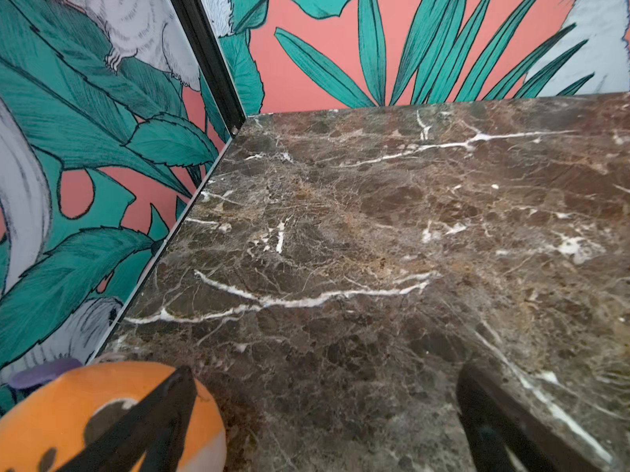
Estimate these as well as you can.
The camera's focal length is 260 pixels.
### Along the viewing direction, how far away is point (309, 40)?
0.383 m

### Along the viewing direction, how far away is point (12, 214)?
0.216 m

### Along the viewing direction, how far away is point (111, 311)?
0.298 m

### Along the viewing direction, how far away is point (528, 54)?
0.340 m

